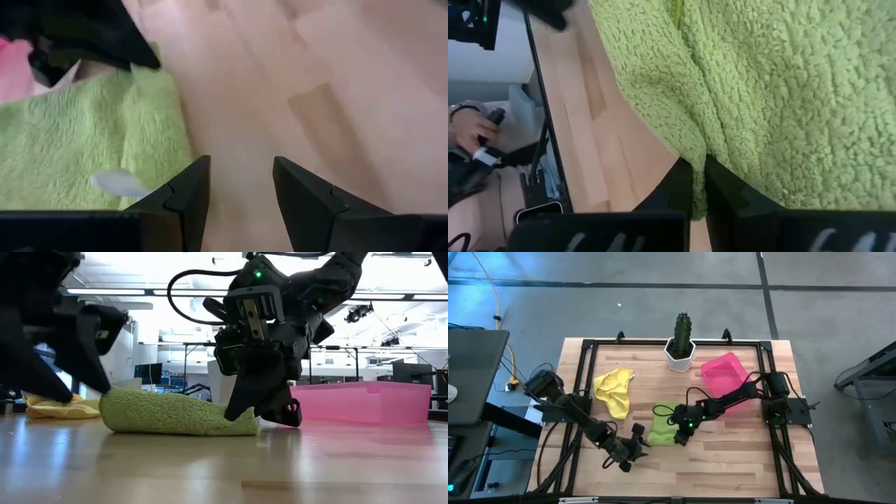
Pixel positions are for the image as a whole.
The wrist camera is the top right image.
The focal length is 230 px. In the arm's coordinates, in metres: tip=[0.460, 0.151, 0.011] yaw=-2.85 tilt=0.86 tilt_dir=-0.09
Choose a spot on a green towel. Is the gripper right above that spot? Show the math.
Green towel: at (694, 151)
Where the gripper would land: (711, 162)
Gap right in the image: about 0.004 m
Gap up in the image: about 0.008 m
Image right, in the arm's axes = (cos(yaw), sin(yaw)) = (cos(-2.85), sin(-2.85)) = (-0.958, -0.287)
Image up, in the arm's axes = (-sin(yaw), cos(yaw)) = (0.287, -0.958)
Move = gap right * image right + gap up * image up = 0.004 * (-0.958, -0.287) + 0.008 * (0.287, -0.958) = (-0.002, -0.009) m
Target = tip + move = (0.460, 0.151) + (-0.002, -0.009) = (0.458, 0.142) m
Length of the move = sqrt((-0.002)^2 + (-0.009)^2) = 0.009 m
Lined up (within 0.02 m)? 0.009 < 0.02, so yes
